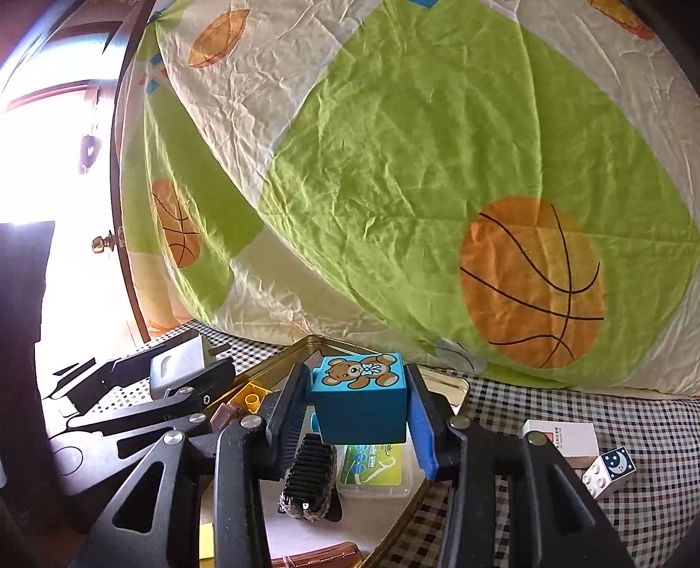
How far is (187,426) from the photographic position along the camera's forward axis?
0.077 m

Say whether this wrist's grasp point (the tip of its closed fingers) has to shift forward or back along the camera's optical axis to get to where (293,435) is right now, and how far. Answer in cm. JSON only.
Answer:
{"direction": "back", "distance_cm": 4.7}

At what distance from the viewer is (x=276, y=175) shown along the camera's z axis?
261mm

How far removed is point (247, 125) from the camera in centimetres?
24.9

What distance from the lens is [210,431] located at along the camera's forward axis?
0.085 m

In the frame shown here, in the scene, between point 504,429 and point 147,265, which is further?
point 147,265

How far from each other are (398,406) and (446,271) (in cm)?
15.5

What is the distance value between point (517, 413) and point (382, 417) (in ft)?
0.699

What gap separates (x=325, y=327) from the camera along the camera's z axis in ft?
1.114

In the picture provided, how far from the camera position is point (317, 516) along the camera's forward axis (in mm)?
119

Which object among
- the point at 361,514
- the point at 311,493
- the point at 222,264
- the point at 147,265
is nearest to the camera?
the point at 311,493

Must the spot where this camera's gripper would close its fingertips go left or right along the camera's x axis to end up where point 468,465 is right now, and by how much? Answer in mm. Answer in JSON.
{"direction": "right", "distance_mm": 28}

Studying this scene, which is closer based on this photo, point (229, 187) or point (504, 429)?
point (504, 429)

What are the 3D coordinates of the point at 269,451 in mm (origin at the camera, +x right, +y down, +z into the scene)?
(-24, 43, 66)

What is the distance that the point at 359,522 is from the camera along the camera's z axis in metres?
0.142

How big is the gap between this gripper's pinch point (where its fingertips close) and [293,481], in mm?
86

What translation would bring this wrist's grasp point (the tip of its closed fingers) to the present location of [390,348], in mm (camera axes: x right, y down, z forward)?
(45, 22, 195)

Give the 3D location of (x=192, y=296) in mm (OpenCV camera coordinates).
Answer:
(-278, -6, 408)

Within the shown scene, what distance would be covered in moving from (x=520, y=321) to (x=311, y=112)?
282 millimetres

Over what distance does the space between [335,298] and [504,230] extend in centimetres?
21.1

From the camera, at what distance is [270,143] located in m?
0.247

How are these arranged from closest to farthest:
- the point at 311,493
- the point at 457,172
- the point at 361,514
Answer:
the point at 311,493 → the point at 361,514 → the point at 457,172

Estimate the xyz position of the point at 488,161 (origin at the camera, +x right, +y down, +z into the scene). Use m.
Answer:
(0.109, -0.112, 0.175)

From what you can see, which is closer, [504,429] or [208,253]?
[504,429]

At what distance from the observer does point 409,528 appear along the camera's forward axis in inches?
5.38

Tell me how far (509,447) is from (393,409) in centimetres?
4.9

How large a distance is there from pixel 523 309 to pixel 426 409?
17.6cm
